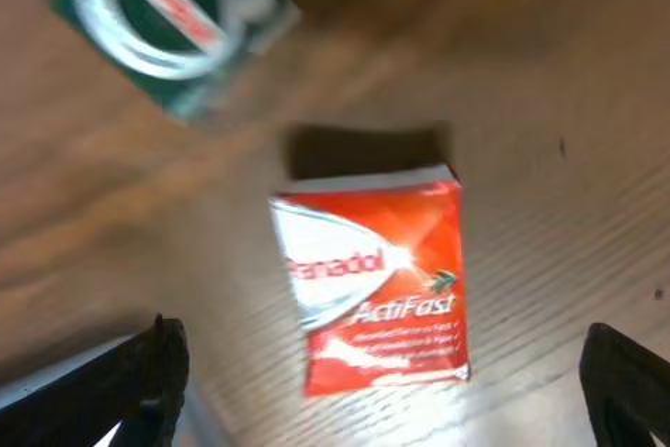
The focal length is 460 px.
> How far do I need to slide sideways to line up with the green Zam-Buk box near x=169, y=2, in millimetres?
77 mm left
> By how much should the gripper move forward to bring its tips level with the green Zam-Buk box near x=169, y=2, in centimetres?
about 10.3 cm
